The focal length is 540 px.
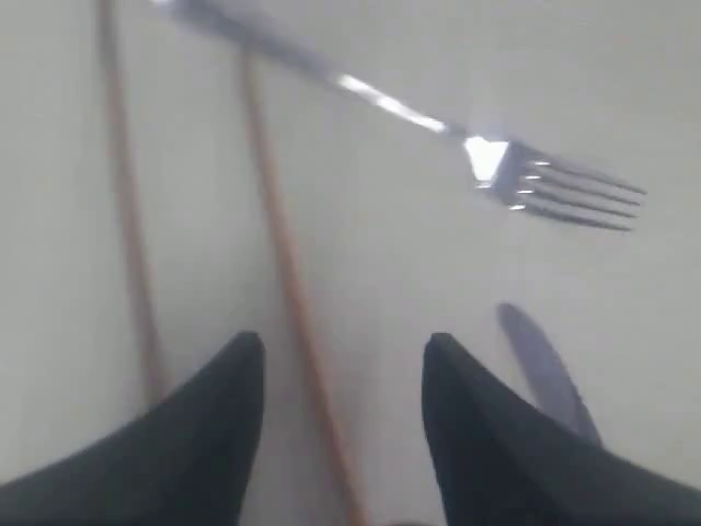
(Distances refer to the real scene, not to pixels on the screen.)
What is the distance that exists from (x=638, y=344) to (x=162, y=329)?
0.648 feet

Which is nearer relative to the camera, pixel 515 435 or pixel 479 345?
pixel 515 435

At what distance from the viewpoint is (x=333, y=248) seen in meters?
0.214

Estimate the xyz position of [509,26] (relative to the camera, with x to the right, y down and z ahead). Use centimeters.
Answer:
(7.0, -9.2, 23.7)

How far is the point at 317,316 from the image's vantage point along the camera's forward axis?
0.210 metres

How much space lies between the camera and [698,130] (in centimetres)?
25.3

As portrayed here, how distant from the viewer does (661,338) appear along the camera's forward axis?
23.8cm

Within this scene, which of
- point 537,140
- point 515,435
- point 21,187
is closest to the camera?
point 515,435

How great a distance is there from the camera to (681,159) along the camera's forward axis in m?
0.250

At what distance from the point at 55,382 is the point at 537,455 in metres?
0.177

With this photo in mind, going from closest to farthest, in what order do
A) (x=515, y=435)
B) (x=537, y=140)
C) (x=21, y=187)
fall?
(x=515, y=435) < (x=21, y=187) < (x=537, y=140)

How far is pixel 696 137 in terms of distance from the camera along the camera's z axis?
252mm

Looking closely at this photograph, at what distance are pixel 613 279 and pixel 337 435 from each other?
0.446 feet

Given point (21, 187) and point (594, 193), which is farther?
point (594, 193)

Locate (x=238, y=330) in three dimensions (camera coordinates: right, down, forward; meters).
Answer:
(-0.042, 0.035, 0.204)

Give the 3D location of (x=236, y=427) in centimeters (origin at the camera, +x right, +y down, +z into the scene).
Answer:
(-1.9, 3.2, 9.3)

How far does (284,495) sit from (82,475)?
154 mm

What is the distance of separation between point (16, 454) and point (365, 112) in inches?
6.99

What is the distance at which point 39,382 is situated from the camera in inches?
7.48

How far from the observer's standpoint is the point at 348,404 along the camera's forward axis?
0.209m

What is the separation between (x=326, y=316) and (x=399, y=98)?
0.095 metres

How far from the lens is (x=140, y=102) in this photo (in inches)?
8.01

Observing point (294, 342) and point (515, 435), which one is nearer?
point (515, 435)
